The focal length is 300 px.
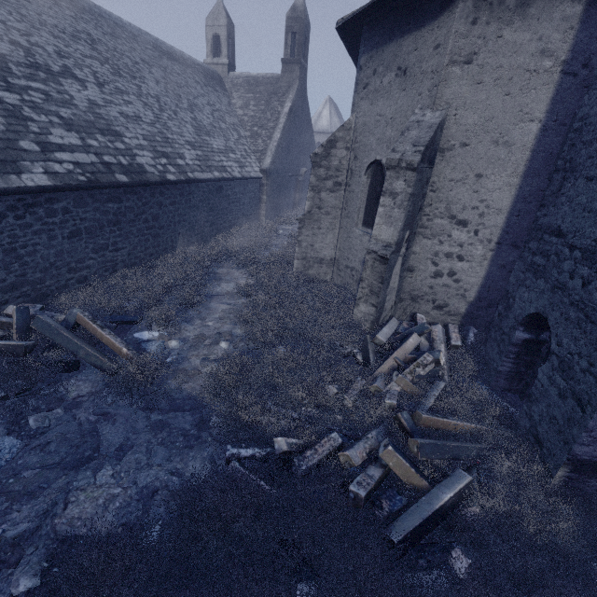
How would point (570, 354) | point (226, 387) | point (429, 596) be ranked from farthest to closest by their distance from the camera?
point (226, 387) → point (570, 354) → point (429, 596)

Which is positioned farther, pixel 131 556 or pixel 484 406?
pixel 484 406

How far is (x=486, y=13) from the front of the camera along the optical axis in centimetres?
544

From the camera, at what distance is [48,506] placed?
338cm

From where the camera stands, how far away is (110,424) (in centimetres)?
448

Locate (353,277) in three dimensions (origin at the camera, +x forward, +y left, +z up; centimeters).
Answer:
(945, -173, 66)

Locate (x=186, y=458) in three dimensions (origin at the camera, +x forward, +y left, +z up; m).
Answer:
(4.07, 1.53, -2.18)

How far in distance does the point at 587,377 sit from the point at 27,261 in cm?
1002

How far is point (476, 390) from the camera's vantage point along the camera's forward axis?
217 inches

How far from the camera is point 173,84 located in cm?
1439

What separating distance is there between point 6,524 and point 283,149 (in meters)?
19.6

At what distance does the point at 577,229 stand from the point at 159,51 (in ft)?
65.0

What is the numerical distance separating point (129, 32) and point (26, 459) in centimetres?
1850

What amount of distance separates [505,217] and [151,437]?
797 cm

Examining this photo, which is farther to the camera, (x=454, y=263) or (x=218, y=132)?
(x=218, y=132)

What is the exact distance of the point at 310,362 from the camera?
5.82m

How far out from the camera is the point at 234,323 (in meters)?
7.43

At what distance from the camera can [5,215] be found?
5969mm

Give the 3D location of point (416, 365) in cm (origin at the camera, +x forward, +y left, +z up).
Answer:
(558, -221, -125)

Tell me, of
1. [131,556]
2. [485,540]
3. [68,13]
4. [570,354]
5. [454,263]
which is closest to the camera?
[131,556]

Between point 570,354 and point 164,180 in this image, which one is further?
point 164,180

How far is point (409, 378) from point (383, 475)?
2.05m

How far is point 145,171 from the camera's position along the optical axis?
9219mm
